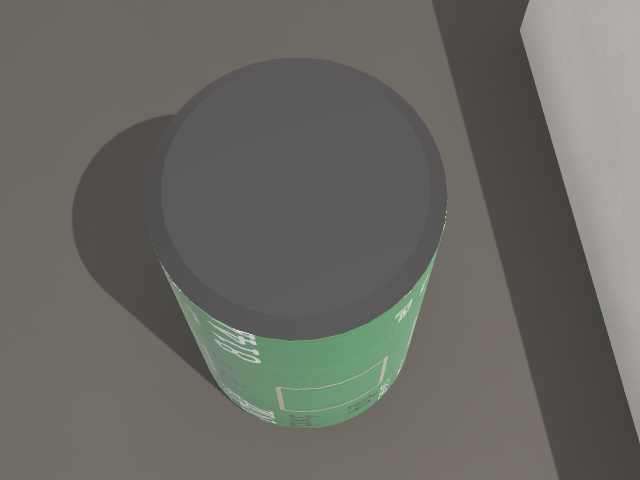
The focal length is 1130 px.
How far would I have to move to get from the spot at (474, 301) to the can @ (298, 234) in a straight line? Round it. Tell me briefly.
The distance is about 5 inches.
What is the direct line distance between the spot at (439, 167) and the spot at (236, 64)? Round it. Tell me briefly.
Around 6 inches.
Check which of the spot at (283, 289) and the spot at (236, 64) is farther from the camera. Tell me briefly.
The spot at (236, 64) is more distant.
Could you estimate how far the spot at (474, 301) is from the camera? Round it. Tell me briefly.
About 14 inches.
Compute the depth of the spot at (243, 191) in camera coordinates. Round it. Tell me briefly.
The depth is 10 inches.
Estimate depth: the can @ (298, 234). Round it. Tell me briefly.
Roughly 9 inches from the viewpoint.
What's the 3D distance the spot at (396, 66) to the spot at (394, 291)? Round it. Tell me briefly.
Somewhere around 7 inches.
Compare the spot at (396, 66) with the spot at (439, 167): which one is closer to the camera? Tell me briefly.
The spot at (439, 167), it seems.
